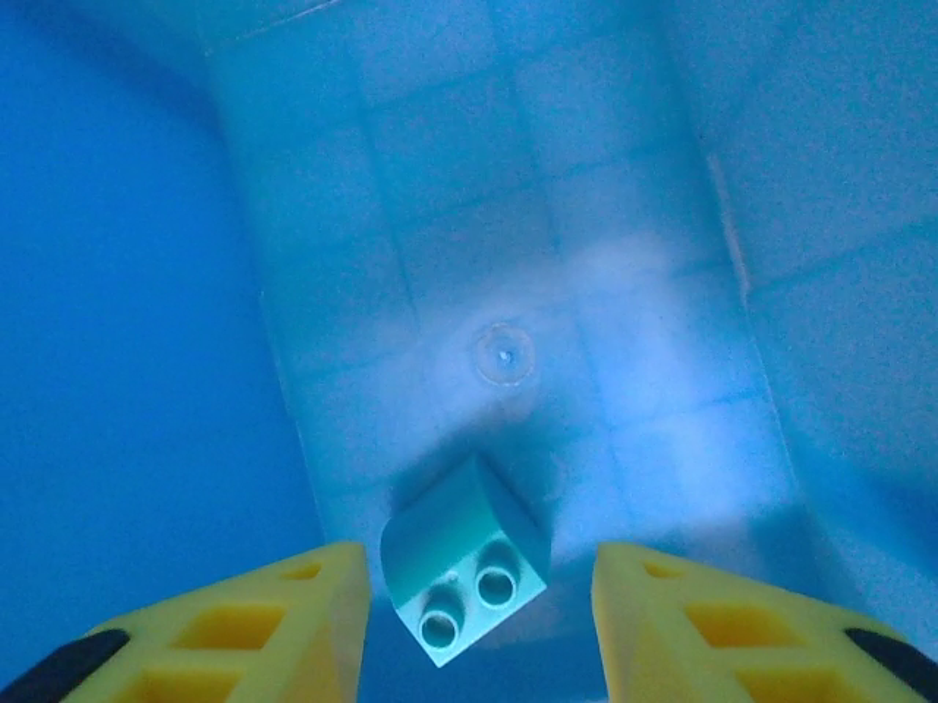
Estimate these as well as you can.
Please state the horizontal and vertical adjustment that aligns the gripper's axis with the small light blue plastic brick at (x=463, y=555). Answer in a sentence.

To center the small light blue plastic brick at (x=463, y=555) on the tool axis, the gripper moves 0.3 centimeters left and 2.4 centimeters down.

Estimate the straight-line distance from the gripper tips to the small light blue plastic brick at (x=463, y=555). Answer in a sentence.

The gap between the jaw tips and the small light blue plastic brick at (x=463, y=555) is about 3.6 centimeters.

